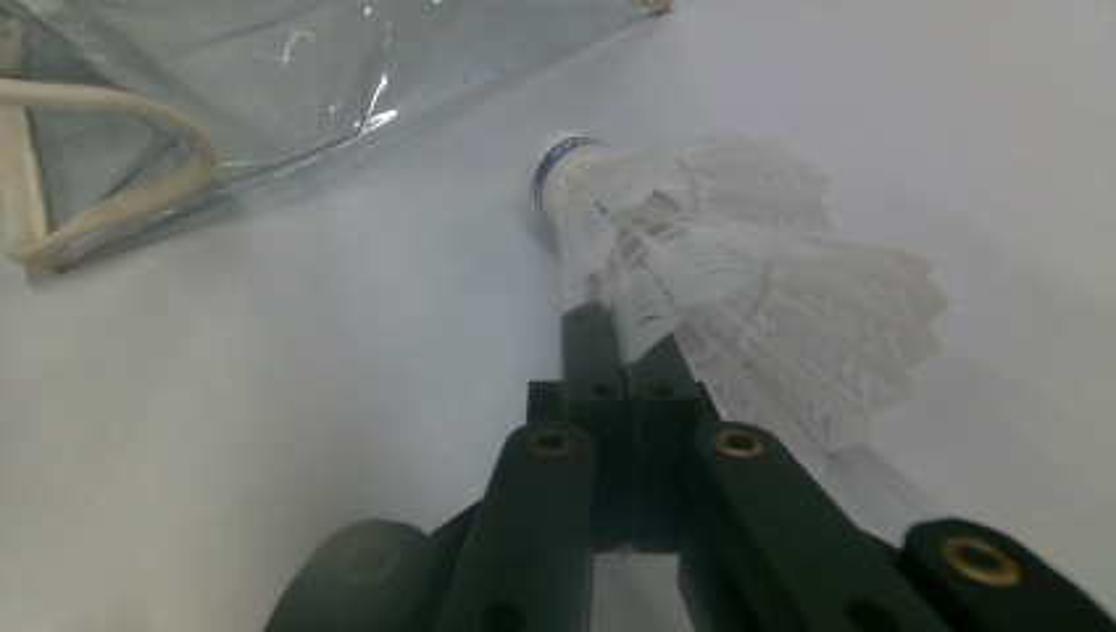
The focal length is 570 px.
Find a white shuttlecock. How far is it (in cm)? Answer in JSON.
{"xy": [796, 309], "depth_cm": 10.9}
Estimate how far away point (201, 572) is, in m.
0.125
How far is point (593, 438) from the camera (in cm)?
7.9
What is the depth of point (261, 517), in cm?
13.0
